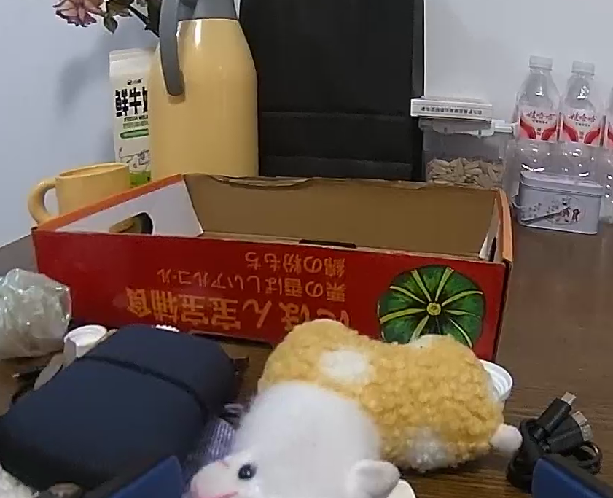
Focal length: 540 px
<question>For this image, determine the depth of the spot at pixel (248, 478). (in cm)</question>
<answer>I'd say 15.7 cm.</answer>
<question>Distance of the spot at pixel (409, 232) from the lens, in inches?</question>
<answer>I'd say 20.0 in.</answer>
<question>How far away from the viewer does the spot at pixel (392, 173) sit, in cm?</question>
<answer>Depth: 69.7 cm.</answer>
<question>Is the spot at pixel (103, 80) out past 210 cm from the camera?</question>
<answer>No.</answer>
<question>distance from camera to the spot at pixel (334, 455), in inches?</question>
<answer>I'd estimate 6.4 in.</answer>
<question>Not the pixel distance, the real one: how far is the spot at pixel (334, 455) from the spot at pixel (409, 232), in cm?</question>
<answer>Around 36.7 cm.</answer>
